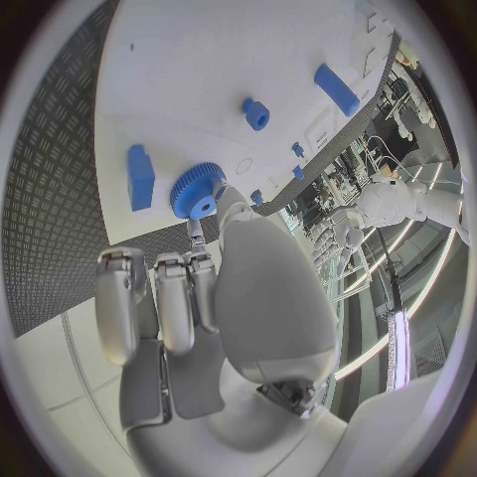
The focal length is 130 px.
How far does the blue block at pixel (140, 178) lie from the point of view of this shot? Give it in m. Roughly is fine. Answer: around 0.05 meters
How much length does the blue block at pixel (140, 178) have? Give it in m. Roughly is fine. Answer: around 0.03 meters
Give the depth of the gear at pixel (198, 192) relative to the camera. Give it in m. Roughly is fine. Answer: around 0.11 meters
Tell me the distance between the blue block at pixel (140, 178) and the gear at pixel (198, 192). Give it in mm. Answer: around 64 millimeters
